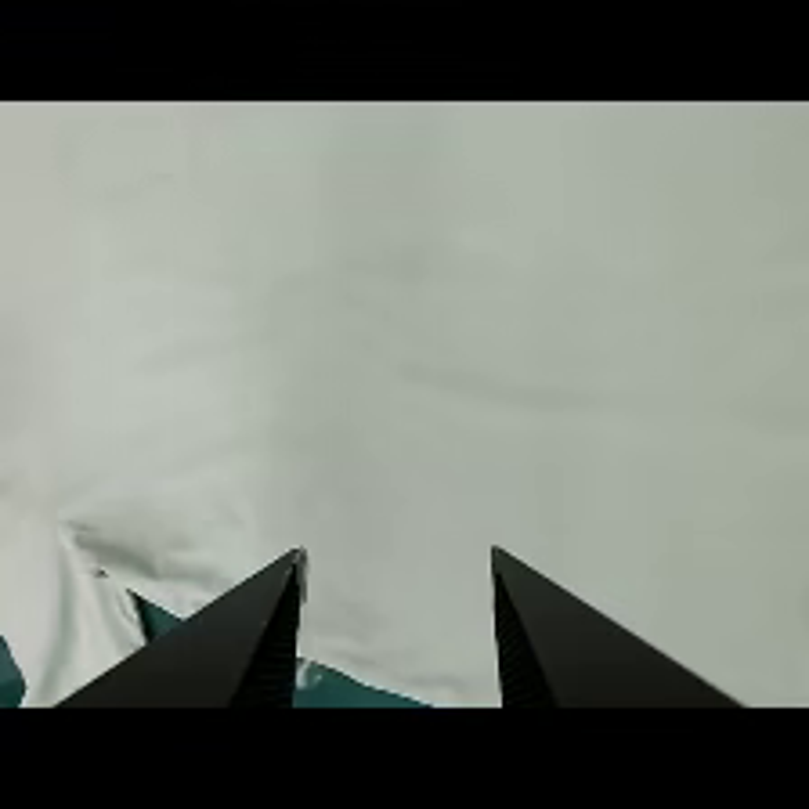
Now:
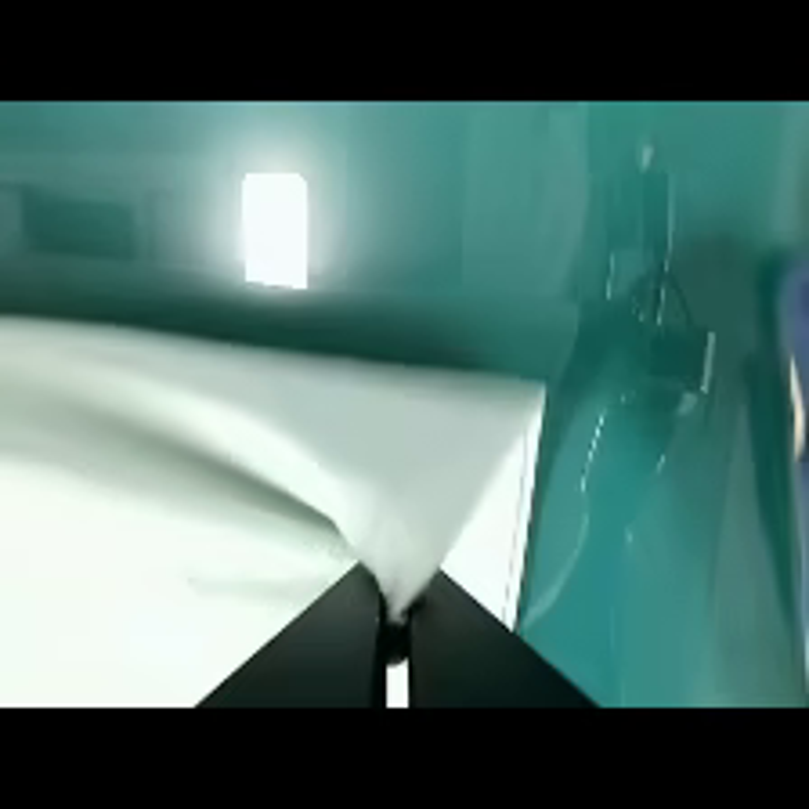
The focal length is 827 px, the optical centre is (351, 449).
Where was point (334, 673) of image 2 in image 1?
on the gripper
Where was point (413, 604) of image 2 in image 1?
on the gripper
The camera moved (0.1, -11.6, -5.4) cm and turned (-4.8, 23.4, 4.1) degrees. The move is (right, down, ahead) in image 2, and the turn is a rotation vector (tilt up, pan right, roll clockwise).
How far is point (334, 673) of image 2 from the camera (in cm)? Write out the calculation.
Same point in image 1: it moves with the camera, so can't triangulate
Depth ≈ 11.1 cm
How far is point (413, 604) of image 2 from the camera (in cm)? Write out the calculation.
Same point in image 1: it moves with the camera, so can't triangulate
Depth ≈ 14.2 cm
